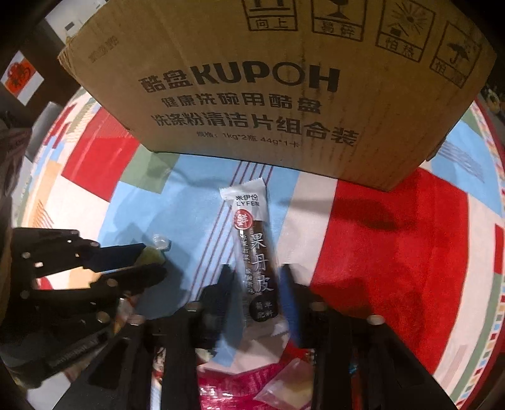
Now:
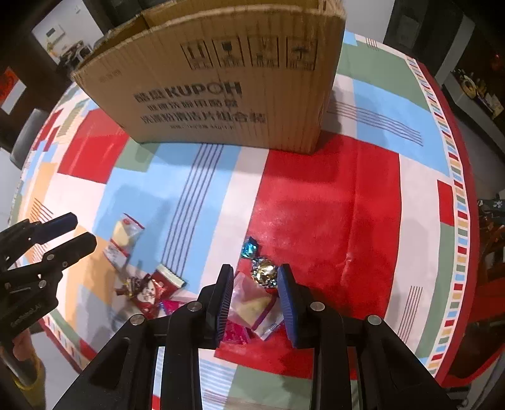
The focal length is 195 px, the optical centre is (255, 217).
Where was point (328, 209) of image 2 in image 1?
[406, 269]
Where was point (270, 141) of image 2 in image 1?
[347, 169]
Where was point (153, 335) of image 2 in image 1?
on the gripper
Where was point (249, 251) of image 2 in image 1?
hidden
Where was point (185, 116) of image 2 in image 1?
[222, 119]
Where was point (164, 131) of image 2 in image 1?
[187, 139]
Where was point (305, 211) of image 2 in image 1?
[382, 273]
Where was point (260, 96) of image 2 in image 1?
[365, 104]
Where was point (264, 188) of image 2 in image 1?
[332, 238]
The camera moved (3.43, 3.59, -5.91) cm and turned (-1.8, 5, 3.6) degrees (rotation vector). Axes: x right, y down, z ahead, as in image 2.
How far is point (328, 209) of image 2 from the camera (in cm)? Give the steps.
In image 1: (406, 269)
Lens distortion: too large to triangulate
Depth by eye ≈ 17.9 cm
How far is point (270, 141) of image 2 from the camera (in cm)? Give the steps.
In image 1: (347, 169)
Lens distortion: too large to triangulate
Depth by eye ≈ 18.4 cm
